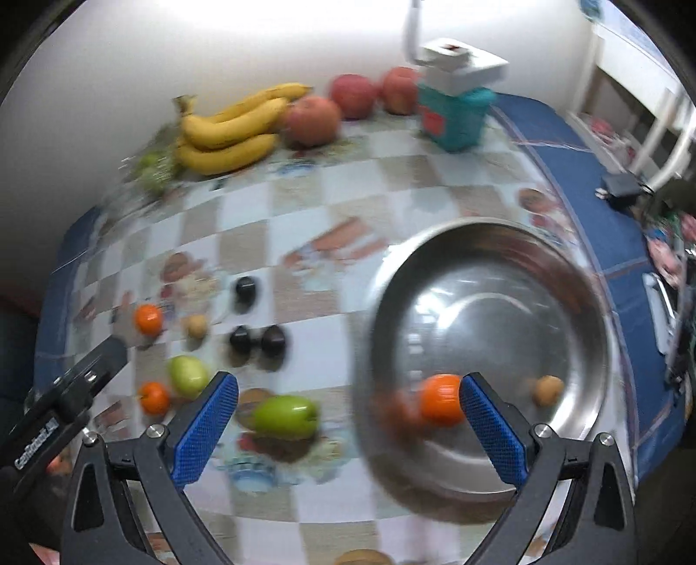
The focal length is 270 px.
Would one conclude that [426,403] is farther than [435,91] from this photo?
No

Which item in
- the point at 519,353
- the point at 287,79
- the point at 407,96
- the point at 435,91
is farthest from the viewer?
the point at 287,79

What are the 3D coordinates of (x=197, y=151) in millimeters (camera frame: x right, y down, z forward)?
(-219, -217, 304)

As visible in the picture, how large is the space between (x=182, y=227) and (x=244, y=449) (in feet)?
0.927

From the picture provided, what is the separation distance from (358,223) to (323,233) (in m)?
0.037

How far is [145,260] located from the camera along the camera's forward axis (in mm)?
295

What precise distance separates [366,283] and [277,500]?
8.48 inches

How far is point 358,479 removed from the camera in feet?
0.594

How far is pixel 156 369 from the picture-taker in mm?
238

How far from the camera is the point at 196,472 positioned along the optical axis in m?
0.063

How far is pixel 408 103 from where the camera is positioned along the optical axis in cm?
30.2

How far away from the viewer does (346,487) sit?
0.179m

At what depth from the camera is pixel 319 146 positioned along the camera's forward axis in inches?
12.50

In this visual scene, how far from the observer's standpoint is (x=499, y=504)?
0.149 m

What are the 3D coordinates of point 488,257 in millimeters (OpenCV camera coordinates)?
(134, -39, 226)

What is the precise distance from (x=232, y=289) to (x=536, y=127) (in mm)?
530

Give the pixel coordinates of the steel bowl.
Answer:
(579, 304)

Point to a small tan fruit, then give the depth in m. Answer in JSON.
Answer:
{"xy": [549, 390], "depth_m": 0.161}

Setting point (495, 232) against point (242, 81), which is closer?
point (495, 232)
